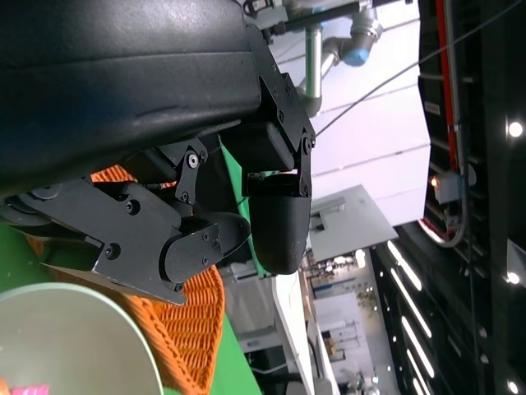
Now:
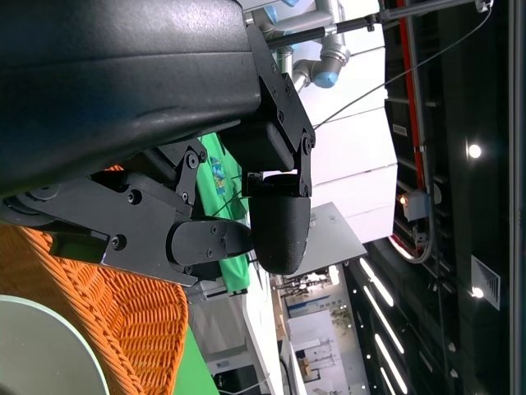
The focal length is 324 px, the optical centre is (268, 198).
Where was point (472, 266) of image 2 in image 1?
[509, 250]
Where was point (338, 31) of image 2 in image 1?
[373, 5]
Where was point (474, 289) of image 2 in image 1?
[509, 274]
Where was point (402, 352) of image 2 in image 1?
[429, 336]
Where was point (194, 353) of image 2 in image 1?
[229, 334]
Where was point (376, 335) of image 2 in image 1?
[403, 318]
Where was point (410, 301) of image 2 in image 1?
[439, 285]
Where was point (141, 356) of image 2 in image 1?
[182, 338]
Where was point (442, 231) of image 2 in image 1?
[476, 214]
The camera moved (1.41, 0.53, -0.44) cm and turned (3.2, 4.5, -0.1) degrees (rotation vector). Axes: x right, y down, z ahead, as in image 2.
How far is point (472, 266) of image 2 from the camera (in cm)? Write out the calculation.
In image 1: (509, 250)
Lens distortion: small
Corrected for the turn = (509, 250) rotated by (-3.2, -4.5, 0.1) degrees = (474, 266)
Disparity in x = 474 − 472 = 2 px, too small to triangulate
Depth ≈ 339.4 cm
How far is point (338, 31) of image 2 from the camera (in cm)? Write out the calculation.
In image 1: (373, 5)
Lens distortion: small
Corrected for the turn = (373, 5) rotated by (-3.2, -4.5, 0.1) degrees = (343, 33)
Disparity in x = 343 − 338 = 5 px, too small to triangulate
Depth ≈ 76.5 cm
